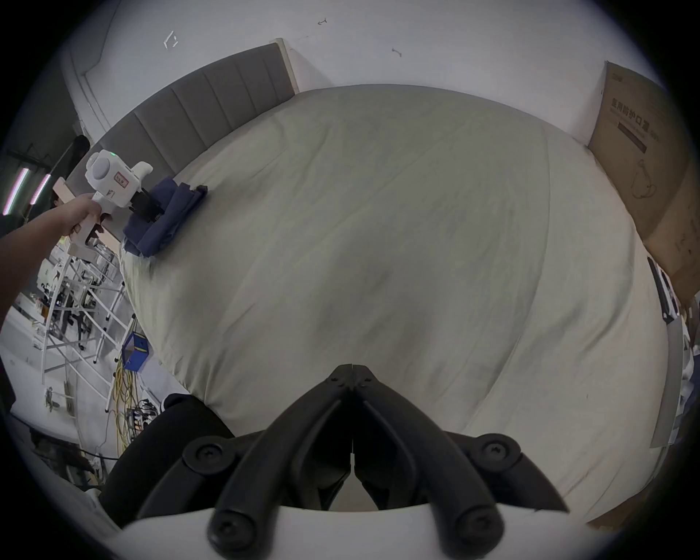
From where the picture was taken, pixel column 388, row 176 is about 264 millimeters away.
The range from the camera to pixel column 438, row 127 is 338 millimeters.
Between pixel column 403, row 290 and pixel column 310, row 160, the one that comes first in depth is pixel column 403, row 290.
